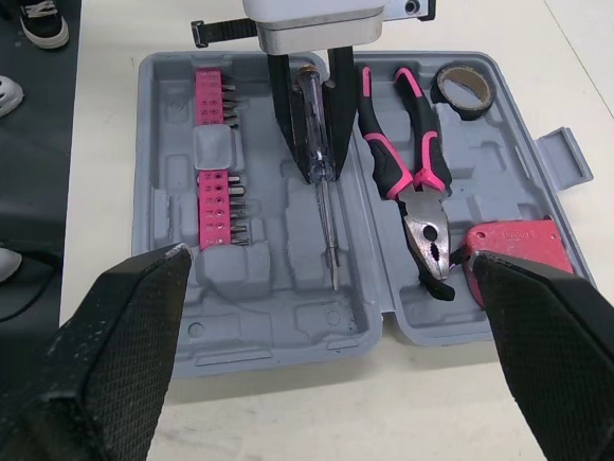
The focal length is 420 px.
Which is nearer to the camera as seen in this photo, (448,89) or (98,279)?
(98,279)

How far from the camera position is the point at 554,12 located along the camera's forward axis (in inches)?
14.55

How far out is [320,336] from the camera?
210 millimetres

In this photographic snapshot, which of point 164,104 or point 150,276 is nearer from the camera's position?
point 150,276

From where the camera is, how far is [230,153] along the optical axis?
9.40 inches

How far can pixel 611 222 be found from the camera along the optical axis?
275 millimetres

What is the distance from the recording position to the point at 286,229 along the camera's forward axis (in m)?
0.226

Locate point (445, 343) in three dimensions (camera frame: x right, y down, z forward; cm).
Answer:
(6.9, 5.7, 20.7)

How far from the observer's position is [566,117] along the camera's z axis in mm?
313

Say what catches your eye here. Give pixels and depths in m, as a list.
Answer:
- tape roll (461, 83): 0.298 m

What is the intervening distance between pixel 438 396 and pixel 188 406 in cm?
12.6

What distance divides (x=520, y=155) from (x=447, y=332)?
135 millimetres

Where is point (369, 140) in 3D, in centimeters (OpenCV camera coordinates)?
(3.9, -5.6, 25.8)

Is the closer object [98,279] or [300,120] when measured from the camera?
[98,279]

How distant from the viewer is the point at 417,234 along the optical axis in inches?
9.20

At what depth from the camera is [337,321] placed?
0.701 feet

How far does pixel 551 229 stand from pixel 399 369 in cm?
12.2

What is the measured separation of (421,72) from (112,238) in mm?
231
